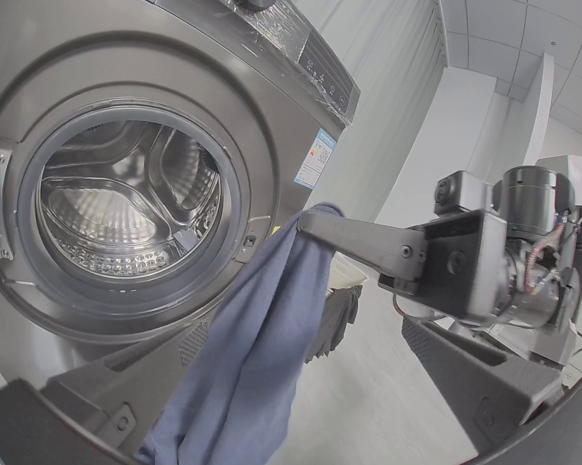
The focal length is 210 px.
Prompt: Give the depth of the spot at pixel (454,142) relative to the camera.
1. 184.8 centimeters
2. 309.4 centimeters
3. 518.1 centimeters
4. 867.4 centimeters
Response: 1.

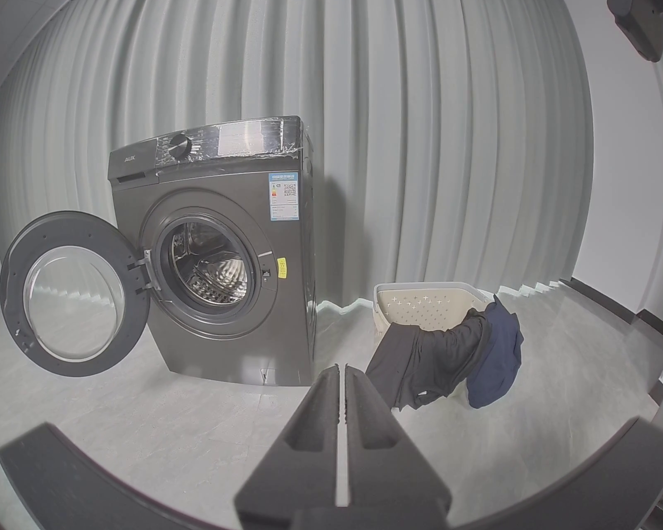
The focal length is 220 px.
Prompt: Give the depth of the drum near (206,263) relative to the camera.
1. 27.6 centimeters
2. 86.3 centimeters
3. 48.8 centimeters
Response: 2.

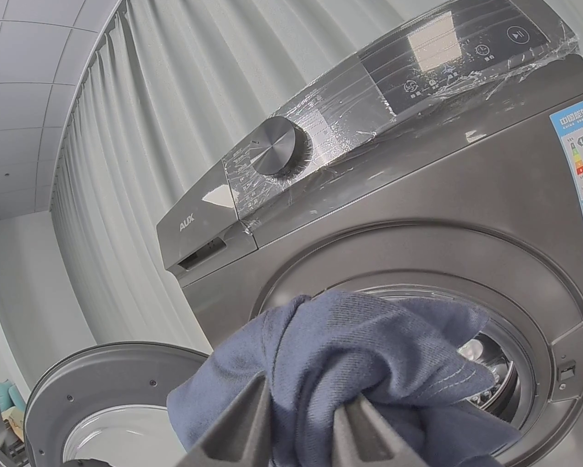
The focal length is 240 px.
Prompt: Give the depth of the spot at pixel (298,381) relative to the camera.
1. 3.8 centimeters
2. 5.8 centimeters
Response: 2.

